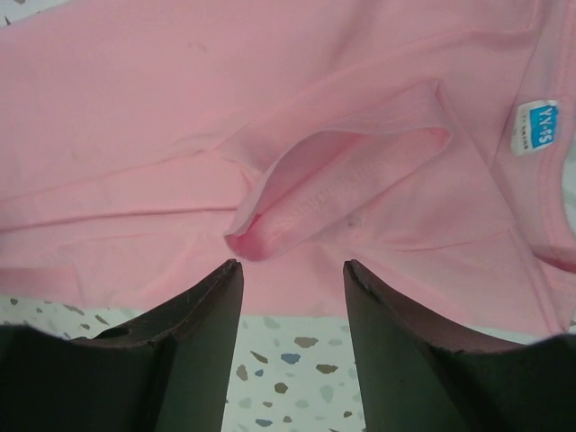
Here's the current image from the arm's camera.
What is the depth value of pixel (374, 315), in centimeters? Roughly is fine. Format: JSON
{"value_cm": 9}
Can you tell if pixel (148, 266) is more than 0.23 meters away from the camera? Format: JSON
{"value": true}
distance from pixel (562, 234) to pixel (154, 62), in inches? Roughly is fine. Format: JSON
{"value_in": 11}
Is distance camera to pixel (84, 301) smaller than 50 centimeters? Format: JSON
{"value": true}
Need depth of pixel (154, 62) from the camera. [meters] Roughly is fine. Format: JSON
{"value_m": 0.24}
